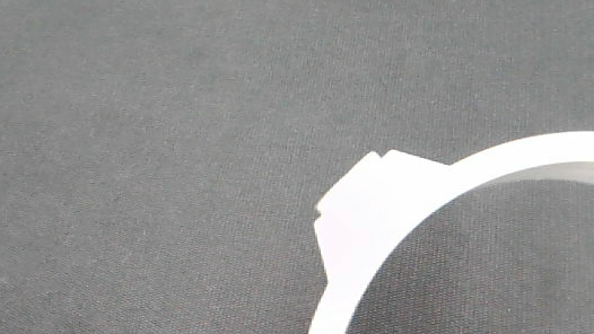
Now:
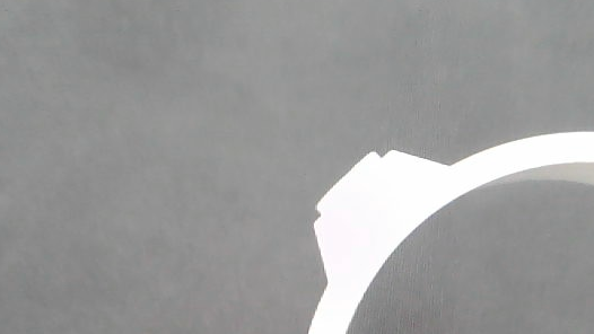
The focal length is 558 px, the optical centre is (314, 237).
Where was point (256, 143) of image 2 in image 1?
[231, 1]
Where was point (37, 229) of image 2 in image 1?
out of view
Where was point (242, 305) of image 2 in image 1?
[220, 205]
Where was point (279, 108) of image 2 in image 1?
out of view
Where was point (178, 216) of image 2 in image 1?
[140, 97]
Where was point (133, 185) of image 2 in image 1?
[84, 61]
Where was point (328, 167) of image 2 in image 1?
[319, 29]
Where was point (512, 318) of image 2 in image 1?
[544, 211]
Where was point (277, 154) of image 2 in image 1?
[257, 14]
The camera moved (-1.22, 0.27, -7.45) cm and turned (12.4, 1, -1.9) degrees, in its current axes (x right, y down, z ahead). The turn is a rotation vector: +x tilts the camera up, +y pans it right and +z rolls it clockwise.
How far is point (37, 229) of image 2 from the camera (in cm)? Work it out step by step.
Match in image 1: out of view, so can't triangulate
Depth by eye ≈ 49.9 cm
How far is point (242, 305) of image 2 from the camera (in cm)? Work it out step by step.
Match in image 1: (220, 205)
Lens distortion: small
Without the rotation = (220, 205) rotated by (-12.4, -1, 1.9) degrees = (208, 323)
Parallax in x = 208 - 242 = -34 px
Pixels from centre = 208 - 314 = -106 px
Depth = (focal length × move right - pixels from centre × move ahead) / parallax = (558 × (-1.22) - (-106) × (-7.45)) / (-34) = (-680.76 - 789.7) / (-34) = -1470.46 / (-34) = 43.2 cm
